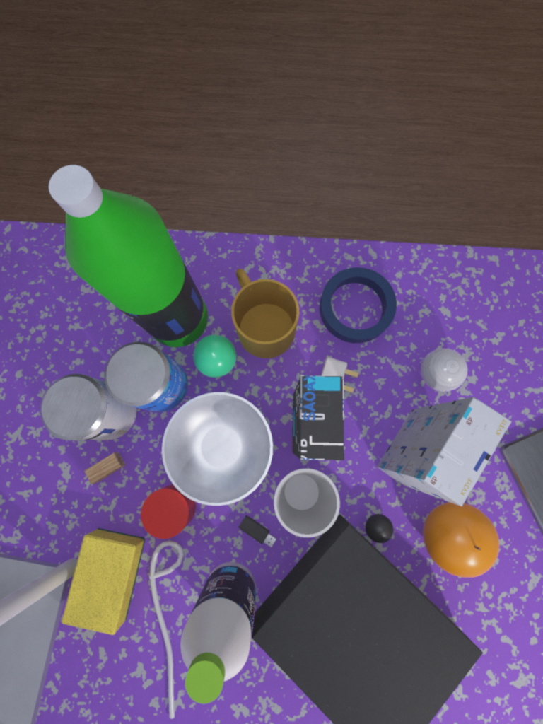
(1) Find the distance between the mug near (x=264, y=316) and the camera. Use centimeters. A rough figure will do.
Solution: about 58 centimetres
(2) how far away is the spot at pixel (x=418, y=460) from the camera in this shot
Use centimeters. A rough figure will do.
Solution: about 42 centimetres
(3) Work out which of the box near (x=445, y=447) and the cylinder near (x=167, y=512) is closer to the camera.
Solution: the box
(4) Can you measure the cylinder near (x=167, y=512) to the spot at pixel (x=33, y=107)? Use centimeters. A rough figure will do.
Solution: about 182 centimetres
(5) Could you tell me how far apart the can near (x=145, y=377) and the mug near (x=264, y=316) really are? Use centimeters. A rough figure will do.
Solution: about 20 centimetres
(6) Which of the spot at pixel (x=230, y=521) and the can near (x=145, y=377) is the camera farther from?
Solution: the spot at pixel (x=230, y=521)
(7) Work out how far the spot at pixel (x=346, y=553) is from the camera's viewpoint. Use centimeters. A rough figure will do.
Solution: about 46 centimetres
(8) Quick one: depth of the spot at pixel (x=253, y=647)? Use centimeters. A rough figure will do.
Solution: about 51 centimetres
